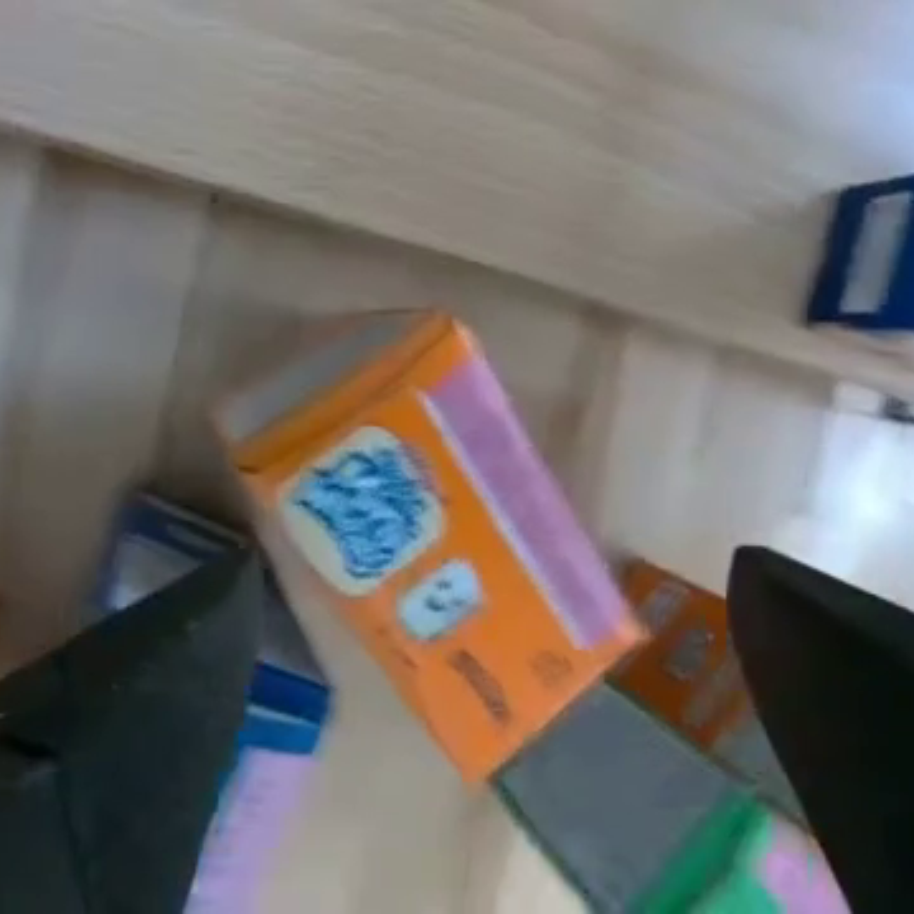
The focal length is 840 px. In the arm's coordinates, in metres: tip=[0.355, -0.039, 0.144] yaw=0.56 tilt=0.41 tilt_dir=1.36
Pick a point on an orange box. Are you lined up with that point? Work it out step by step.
Orange box: at (422, 531)
Going straight down, the gripper lands at: (451, 556)
Gap right in the picture ≈ -0.005 m
Gap up in the picture ≈ 0.005 m
Picture right, in the arm's axes = (cos(yaw), sin(yaw)) = (cos(0.56), sin(0.56)) = (0.847, 0.531)
Picture up, in the arm's axes = (-sin(yaw), cos(yaw)) = (-0.531, 0.847)
Move = gap right × picture right + gap up × picture up = -0.005 × (0.847, 0.531) + 0.005 × (-0.531, 0.847) = (-0.007, 0.002) m
New position = tip + move = (0.355, -0.039) + (-0.007, 0.002) = (0.348, -0.037) m
Distance to move = √((-0.007)² + 0.002²) = 0.007 m
Lined up (within 0.02 m)? 0.007 < 0.02, so yes
